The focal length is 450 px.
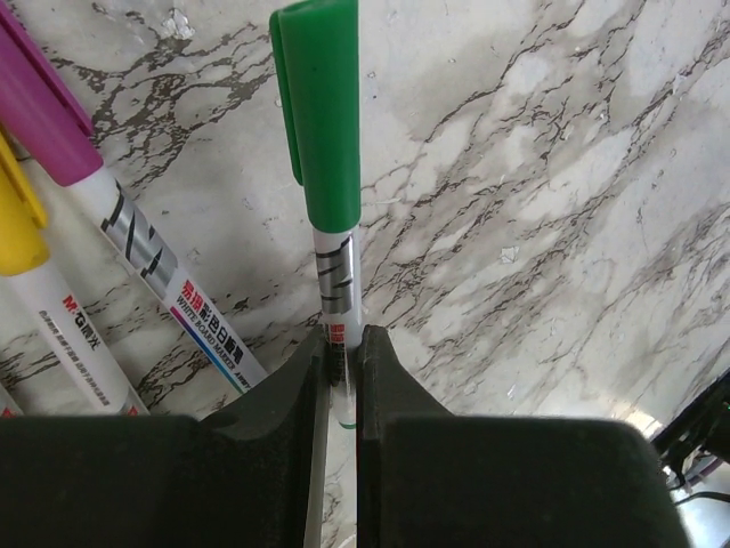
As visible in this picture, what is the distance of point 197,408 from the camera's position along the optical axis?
14.2 cm

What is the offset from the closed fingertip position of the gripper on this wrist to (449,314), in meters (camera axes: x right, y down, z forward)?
(0.041, -0.004, 0.039)

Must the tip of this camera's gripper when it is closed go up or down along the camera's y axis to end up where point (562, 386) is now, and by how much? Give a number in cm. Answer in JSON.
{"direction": "down", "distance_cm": 4.5}

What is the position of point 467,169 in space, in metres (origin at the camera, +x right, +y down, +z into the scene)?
(0.036, -0.041, 0.164)

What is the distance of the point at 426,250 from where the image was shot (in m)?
0.17

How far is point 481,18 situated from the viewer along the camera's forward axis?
144 millimetres

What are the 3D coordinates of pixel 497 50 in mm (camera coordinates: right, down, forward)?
(44, -78, 152)

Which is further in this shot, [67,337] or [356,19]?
[67,337]

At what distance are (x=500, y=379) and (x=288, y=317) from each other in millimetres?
128

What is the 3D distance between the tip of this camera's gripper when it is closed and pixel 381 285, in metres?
0.03

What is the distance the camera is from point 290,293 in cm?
14.5

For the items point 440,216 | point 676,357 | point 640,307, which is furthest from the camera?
point 676,357

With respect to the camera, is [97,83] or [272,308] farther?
[272,308]

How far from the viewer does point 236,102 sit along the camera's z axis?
115mm

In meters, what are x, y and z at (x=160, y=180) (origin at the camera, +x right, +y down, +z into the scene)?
(-0.053, -0.025, 0.113)

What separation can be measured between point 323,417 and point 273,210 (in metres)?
0.06

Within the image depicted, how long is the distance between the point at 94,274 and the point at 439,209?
112 millimetres

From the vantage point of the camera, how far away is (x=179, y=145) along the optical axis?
11.2cm

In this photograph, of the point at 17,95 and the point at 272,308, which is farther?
the point at 272,308

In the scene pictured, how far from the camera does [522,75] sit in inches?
6.36

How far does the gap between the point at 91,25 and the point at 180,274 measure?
0.06 metres

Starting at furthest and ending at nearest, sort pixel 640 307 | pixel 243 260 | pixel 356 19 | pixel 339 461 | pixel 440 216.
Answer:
1. pixel 640 307
2. pixel 339 461
3. pixel 440 216
4. pixel 243 260
5. pixel 356 19

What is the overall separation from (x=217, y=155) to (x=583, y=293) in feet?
0.66

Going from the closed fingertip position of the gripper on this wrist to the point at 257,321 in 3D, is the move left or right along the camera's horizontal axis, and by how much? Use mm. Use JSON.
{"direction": "left", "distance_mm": 28}

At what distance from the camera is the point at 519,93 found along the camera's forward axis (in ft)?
0.54

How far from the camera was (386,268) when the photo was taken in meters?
0.16

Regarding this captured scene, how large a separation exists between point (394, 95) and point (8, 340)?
12.4 cm
